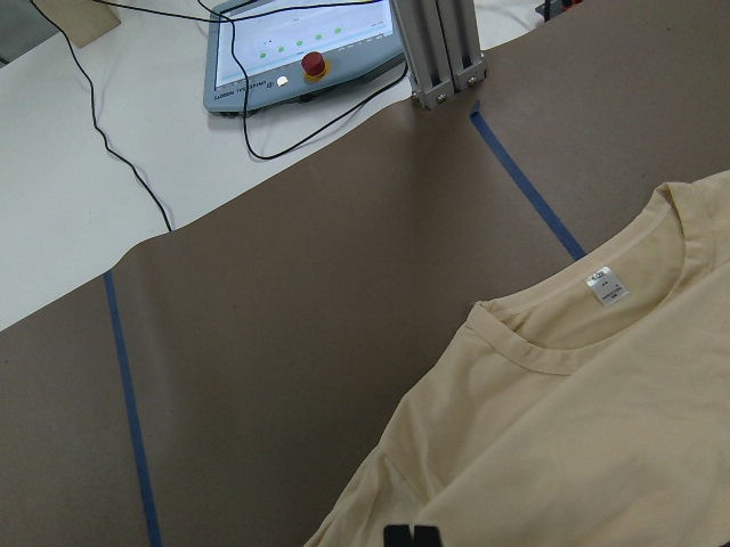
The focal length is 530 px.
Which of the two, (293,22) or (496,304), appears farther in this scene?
(293,22)

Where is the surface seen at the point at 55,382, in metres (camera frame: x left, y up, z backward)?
(0.300, -0.107, -0.508)

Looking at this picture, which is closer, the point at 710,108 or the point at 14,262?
the point at 710,108

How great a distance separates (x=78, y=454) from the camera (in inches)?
18.36

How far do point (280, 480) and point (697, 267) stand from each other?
34.5 cm

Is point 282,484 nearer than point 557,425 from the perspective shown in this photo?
No

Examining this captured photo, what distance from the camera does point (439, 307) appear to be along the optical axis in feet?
1.394

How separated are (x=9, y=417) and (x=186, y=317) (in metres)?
0.201

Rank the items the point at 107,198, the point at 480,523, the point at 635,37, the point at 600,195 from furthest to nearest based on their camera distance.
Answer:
the point at 107,198 → the point at 635,37 → the point at 600,195 → the point at 480,523

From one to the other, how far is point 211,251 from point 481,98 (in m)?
0.300

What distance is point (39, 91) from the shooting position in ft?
3.074

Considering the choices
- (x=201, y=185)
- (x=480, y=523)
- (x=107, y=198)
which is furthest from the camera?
(x=107, y=198)

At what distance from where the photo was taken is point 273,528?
38.9cm

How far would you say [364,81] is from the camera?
2.261 feet

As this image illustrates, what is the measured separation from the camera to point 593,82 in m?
0.469

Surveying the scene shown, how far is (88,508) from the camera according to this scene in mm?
440

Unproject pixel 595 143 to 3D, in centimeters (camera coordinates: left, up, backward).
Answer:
(-19.3, 10.8, -44.4)

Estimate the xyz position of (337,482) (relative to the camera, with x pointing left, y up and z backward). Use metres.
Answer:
(0.022, -0.156, -0.390)

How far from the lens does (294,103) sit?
0.723 meters

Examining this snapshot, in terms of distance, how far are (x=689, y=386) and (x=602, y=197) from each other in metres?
0.157

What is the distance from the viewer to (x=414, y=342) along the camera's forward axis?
419 millimetres

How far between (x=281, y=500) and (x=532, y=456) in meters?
0.187

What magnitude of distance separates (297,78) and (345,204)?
0.293 m
